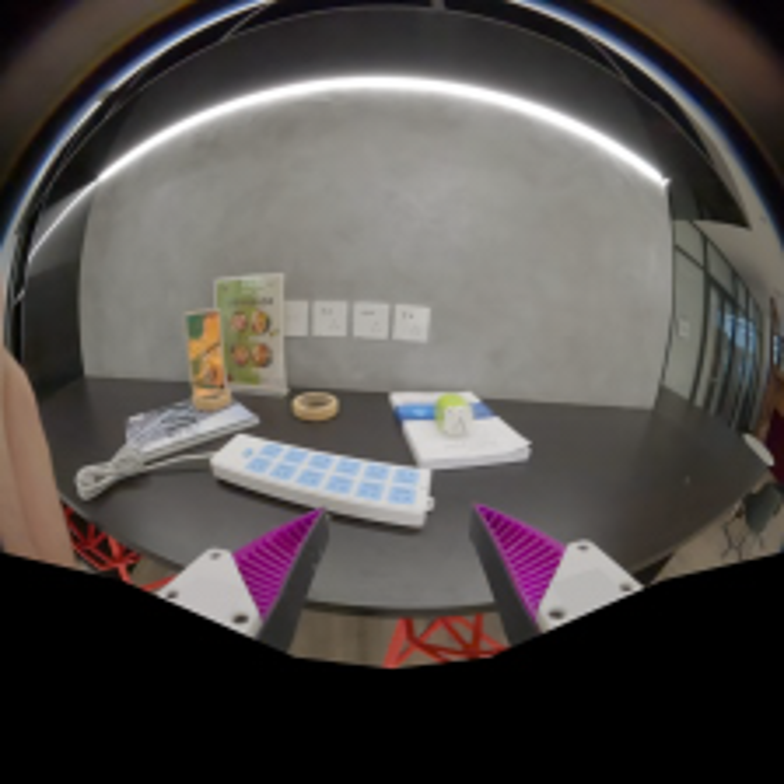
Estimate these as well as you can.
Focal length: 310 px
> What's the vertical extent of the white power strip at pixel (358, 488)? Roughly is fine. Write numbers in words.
four centimetres
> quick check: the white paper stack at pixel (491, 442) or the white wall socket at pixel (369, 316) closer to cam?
the white paper stack
